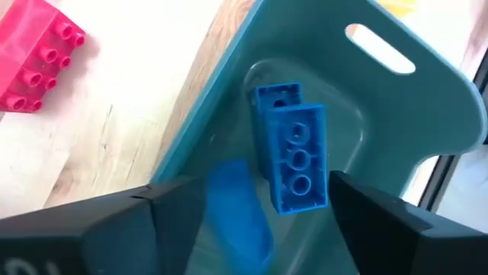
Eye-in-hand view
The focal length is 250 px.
If the end effector travels 1.7 centimetres straight along where it's pointed, does it stop short of the blue brick seen at (296, 156)? Yes or no?

yes

Where's the blue brick seen at (296, 156) relative to the claw, left or right?

right

